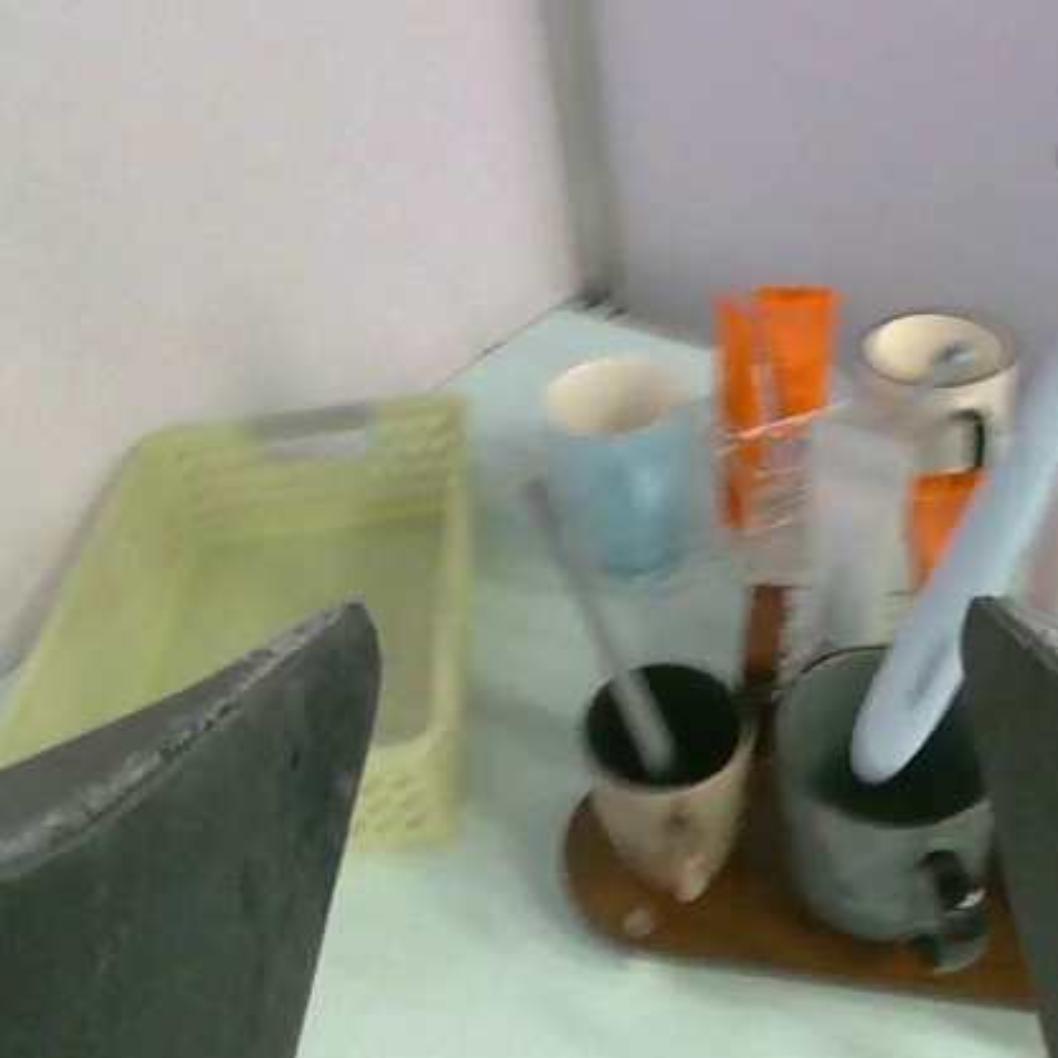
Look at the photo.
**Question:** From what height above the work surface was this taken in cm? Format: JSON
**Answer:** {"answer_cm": 44.9}

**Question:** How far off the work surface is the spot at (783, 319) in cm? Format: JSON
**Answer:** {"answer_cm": 14.6}

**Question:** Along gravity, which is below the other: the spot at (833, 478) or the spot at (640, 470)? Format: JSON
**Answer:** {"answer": "spot at (640, 470)"}

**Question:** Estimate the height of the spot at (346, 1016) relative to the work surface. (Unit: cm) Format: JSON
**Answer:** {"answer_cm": 0.0}

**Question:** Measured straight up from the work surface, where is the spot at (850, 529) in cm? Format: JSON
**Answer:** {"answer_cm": 14.1}

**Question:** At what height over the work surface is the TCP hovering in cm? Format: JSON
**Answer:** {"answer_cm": 34.4}

